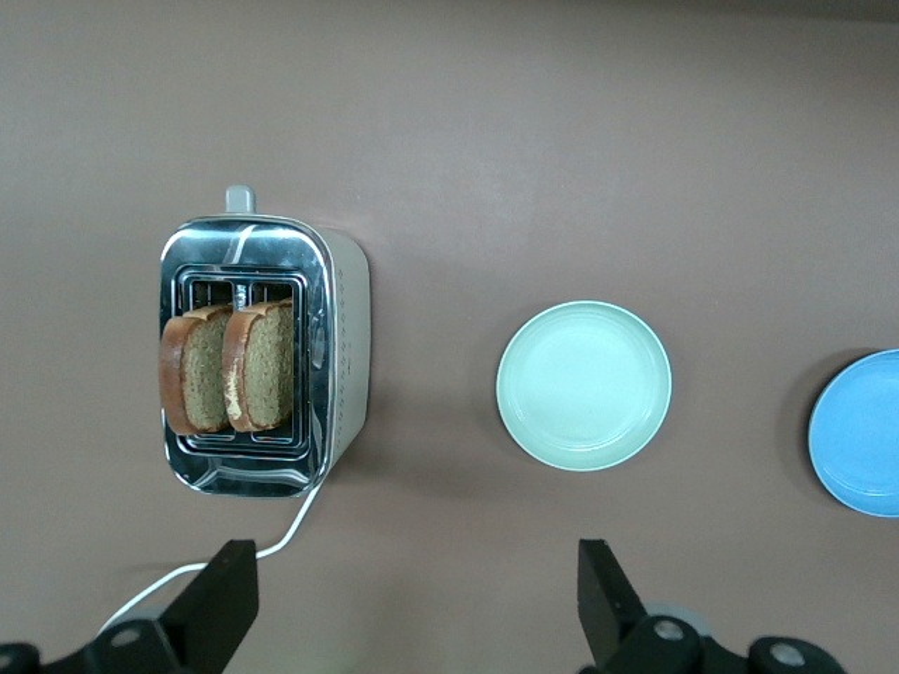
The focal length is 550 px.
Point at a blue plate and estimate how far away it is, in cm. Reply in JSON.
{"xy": [853, 428], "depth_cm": 63.1}
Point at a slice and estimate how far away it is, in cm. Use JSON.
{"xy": [191, 393], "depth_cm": 43.7}
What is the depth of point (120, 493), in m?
0.683
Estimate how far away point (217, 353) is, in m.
0.470
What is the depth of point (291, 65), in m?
0.608
